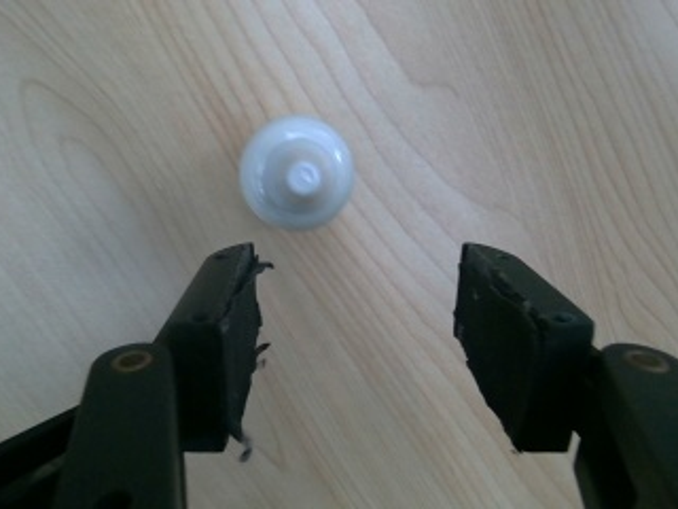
Tell me how far into the scene the spot at pixel [185, 160] sits, measured from the camera. In m, please. No need to be exact. 0.16
What is the distance between the camera and the spot at pixel [357, 39] in m? No need to be exact. 0.16
What distance separates the spot at pixel [149, 304] from the camera in m? No need to be exact. 0.17
